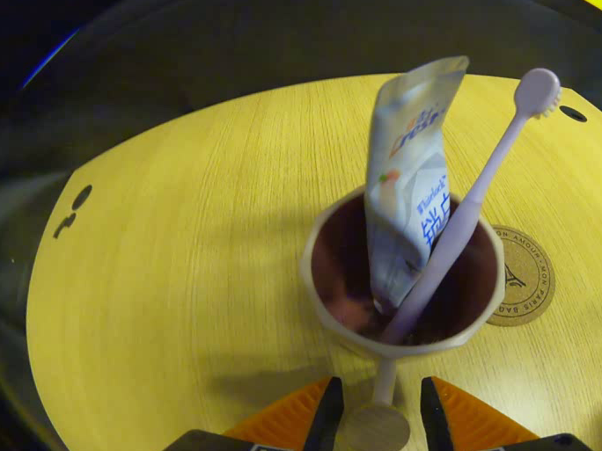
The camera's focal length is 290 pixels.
(1) Let me know the depth of pixel (529,129). [inches] No need to be exact.
Solution: 10 in
(2) What's the depth to pixel (207,278)? [inches] No need to be exact.
Solution: 9 in
(3) From this vantage point, how far off is the coaster at (524,275)? [inches] No need to be exact.
Solution: 6 in
(4) Give me the depth of pixel (310,151). [inches] No need to be exact.
Solution: 12 in
(5) closest to cam between pixel (314,416) and the desk at (178,287)?
Solution: pixel (314,416)
